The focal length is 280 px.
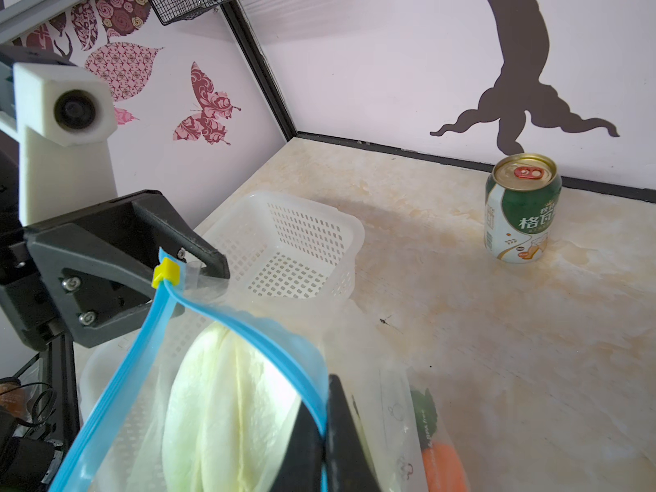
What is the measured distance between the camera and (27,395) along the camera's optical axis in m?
0.519

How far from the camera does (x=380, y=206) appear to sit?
49.4 centimetres

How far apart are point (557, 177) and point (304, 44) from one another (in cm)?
54.4

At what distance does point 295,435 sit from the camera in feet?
0.231

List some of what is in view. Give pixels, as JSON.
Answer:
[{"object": "blue zipper", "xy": [239, 324]}]

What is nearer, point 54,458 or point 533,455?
point 533,455

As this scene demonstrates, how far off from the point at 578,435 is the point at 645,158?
1.079 feet

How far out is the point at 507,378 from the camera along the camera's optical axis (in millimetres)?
284

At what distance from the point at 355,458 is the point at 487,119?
1.685 ft

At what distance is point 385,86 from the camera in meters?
0.524

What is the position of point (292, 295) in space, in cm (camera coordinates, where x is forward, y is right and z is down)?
(43.9, -5.6, 7.2)

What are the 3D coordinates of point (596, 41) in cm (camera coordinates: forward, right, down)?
(30.9, 30.6, -21.8)

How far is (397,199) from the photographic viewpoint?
489mm

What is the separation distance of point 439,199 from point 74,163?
44.6cm

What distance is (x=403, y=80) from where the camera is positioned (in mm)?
493

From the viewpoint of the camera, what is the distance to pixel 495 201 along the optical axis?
0.964 feet

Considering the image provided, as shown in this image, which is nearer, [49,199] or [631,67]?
[49,199]

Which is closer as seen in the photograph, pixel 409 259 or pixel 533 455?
pixel 533 455
